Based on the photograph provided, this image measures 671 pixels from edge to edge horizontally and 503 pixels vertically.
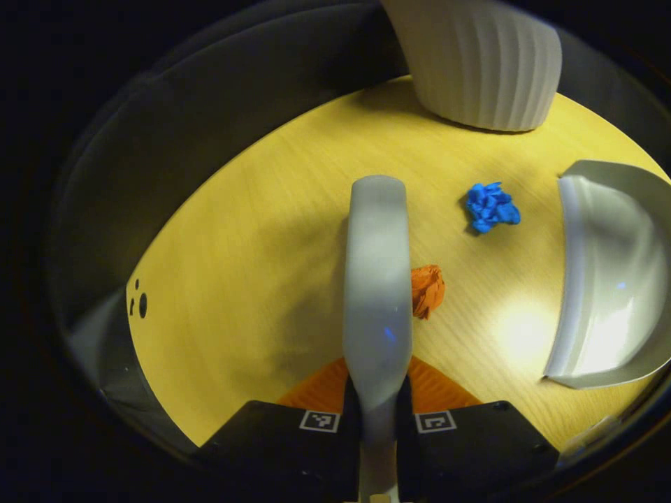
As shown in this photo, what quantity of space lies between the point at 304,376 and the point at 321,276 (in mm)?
93

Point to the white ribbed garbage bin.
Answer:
(480,63)

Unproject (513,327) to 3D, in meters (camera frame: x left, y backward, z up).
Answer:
(-0.117, -0.110, -0.060)

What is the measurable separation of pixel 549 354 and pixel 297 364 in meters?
0.194

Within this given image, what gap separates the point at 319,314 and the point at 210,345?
14.2 cm

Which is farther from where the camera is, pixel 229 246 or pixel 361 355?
pixel 229 246

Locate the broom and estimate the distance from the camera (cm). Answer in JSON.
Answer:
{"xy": [377, 279], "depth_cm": 10.5}

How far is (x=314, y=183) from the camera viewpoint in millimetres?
226

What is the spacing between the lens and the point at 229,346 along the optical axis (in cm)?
18.6

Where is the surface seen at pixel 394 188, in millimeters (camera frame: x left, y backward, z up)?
(-34, -126, 42)

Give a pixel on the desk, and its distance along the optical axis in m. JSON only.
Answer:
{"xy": [263, 230], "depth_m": 0.224}

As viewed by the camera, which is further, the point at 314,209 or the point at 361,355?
the point at 314,209

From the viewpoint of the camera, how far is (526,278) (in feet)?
0.387

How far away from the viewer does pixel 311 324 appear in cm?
16.7

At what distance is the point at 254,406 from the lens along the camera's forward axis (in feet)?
0.227

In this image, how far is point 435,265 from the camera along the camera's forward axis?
14.3 centimetres

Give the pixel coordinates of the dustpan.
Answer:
(620, 279)

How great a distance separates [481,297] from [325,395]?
0.121 m

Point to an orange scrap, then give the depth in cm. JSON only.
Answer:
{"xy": [428, 290], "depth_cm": 13.5}

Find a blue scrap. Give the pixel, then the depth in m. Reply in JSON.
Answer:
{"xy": [491, 207], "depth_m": 0.132}

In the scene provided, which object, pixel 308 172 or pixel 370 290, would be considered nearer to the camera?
pixel 370 290

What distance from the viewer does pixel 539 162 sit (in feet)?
0.468

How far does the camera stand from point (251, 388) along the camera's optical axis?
161mm
